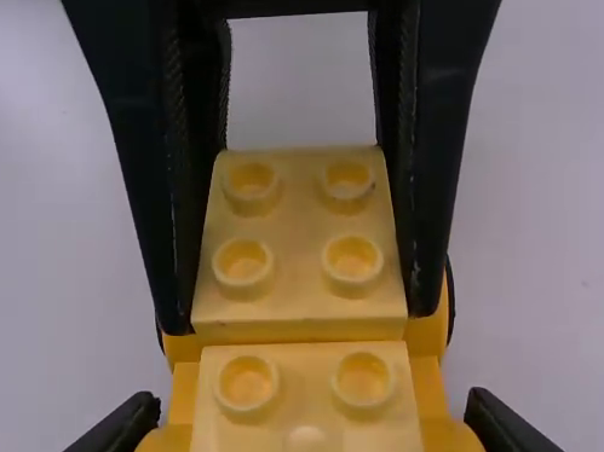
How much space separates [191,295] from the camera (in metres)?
0.075

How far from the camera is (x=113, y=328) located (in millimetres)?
121

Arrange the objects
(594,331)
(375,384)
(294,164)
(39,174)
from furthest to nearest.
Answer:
1. (39,174)
2. (594,331)
3. (294,164)
4. (375,384)

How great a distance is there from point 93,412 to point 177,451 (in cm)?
5.0

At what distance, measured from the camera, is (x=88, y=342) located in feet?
0.389

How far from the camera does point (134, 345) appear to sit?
118 millimetres

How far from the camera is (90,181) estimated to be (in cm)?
15.7

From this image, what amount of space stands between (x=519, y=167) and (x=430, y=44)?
11.1 centimetres

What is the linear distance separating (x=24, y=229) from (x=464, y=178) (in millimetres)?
138

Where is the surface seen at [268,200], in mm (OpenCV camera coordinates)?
(-6, -4, 82)

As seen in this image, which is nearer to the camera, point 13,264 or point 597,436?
point 597,436

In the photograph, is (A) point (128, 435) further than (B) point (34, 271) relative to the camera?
No

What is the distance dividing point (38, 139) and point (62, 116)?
1.4 cm

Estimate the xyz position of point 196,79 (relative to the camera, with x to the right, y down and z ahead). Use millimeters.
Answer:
(-22, -31, 103)

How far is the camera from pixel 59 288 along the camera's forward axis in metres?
0.130

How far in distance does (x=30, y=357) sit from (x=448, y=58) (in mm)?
115

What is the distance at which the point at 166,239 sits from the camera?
6.9cm

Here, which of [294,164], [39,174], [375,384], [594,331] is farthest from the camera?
[39,174]

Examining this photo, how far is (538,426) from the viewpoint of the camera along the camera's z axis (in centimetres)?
10.2

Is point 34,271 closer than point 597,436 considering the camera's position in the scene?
No

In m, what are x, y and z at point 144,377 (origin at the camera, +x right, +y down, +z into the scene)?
(-0.037, 0.036, 0.112)

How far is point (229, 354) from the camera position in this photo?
0.067 m

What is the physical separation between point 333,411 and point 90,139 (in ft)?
0.482
